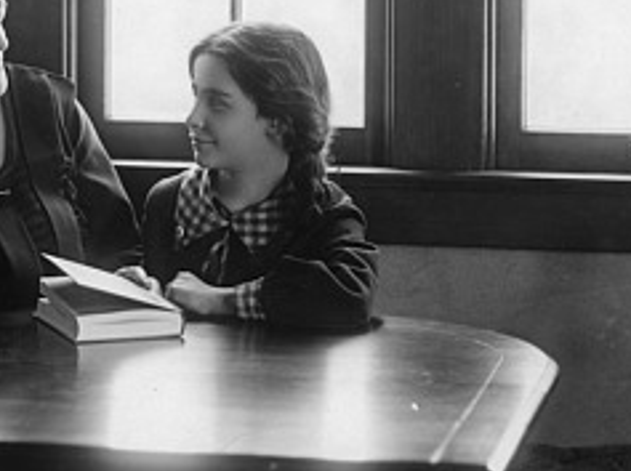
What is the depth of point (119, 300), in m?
2.68
